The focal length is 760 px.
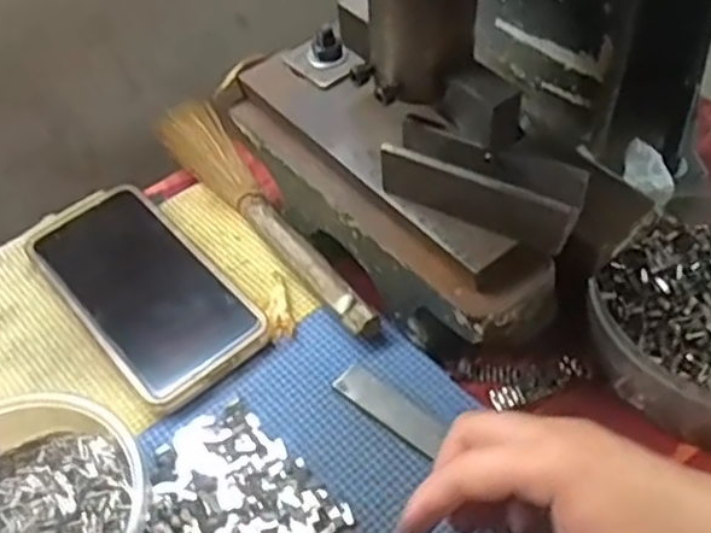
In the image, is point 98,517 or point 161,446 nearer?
point 98,517

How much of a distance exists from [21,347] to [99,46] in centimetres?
26.6

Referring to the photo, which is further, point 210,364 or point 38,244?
point 38,244

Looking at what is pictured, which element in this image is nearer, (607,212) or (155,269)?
(607,212)

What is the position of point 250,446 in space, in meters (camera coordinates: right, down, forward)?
(-0.051, 0.087, 0.370)

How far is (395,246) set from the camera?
370 mm

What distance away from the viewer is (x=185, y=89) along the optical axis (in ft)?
2.117

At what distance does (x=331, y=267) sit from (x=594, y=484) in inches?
7.84

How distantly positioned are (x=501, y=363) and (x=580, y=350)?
42 millimetres

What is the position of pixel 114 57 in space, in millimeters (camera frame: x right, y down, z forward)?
(-188, -163, 595)

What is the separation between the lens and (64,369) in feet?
1.357

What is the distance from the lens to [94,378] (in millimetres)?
408

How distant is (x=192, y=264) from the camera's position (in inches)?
17.27

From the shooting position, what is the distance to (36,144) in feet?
2.033

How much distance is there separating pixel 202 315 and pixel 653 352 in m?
0.237

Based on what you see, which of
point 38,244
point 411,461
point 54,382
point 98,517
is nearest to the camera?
point 98,517

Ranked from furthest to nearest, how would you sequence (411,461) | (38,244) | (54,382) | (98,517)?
(38,244) > (54,382) > (411,461) > (98,517)

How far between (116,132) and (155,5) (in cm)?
10.8

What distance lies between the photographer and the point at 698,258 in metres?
0.411

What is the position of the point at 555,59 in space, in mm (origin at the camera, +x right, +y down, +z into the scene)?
(107, -111, 408)

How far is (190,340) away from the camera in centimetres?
40.6

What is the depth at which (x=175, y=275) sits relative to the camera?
1.424 ft

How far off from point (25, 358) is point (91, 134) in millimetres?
264
